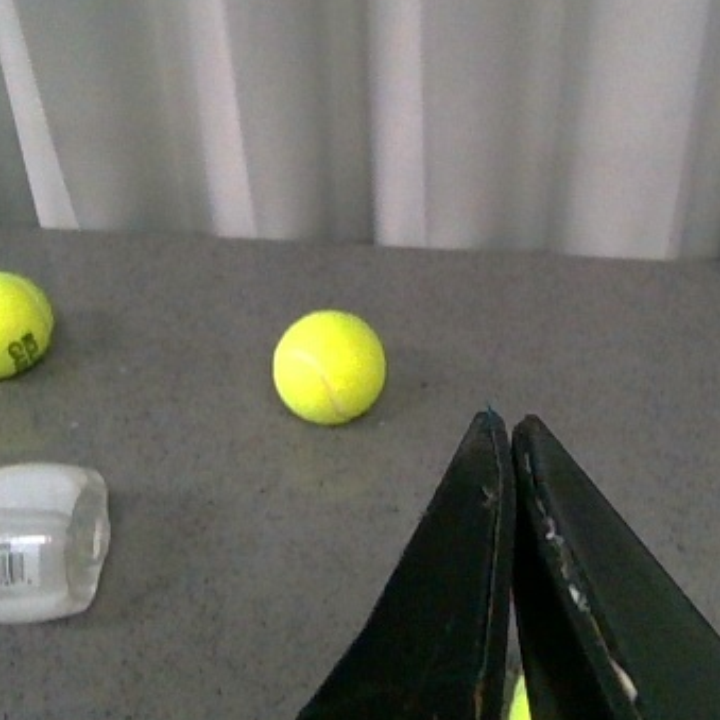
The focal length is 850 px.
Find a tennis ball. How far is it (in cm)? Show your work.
Pixel: (330, 355)
Edges: (330, 311), (330, 423)
Apparent size = 423 − 311 = 112 px
Actual size ≈ 6.8 cm
Distance = focal length × actual size / apparent size = 850 × 6.8 / 112 = 51.6 cm
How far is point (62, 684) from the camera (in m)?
0.38
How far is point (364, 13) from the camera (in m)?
0.64
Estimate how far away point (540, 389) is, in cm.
55.9
